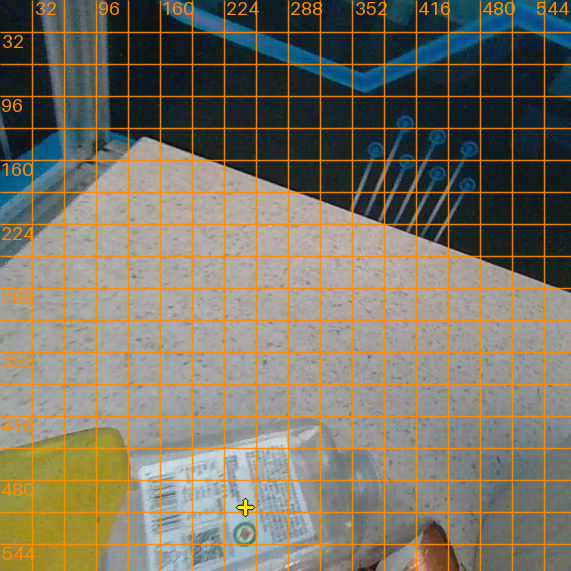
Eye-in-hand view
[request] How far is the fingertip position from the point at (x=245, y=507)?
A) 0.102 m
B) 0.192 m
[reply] B)
